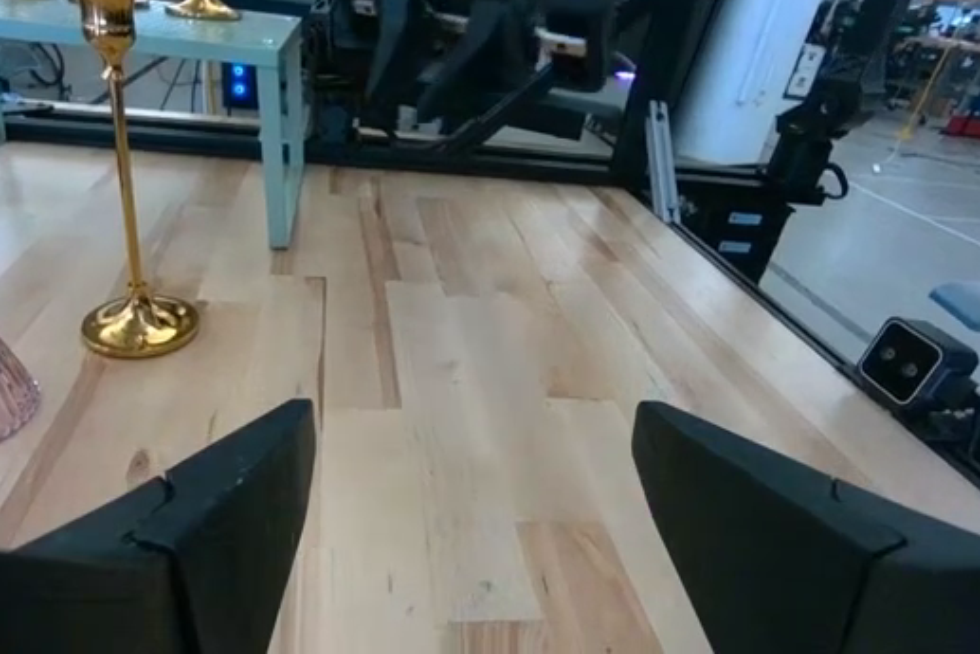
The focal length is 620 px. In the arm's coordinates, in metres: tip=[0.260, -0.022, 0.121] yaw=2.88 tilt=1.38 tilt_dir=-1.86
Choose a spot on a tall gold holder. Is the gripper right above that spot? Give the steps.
Tall gold holder: at (141, 325)
Spot straight below the gripper: below the picture
Error right in the picture ≈ -0.152 m
Error up in the picture ≈ 0.201 m
Picture right, in the arm's axes = (cos(yaw), sin(yaw)) = (cos(2.88), sin(2.88)) = (-0.966, 0.259)
Picture up, in the arm's axes = (-sin(yaw), cos(yaw)) = (-0.259, -0.966)
Move = error right × picture right + error up × picture up = -0.152 × (-0.966, 0.259) + 0.201 × (-0.259, -0.966) = (0.095, -0.234) m
New position = tip + move = (0.260, -0.022) + (0.095, -0.234) = (0.355, -0.256) m
Length of the move = √(0.095² + (-0.234)²) = 0.253 m
Lined up (within 0.02 m)? 0.253 ≥ 0.02, so no
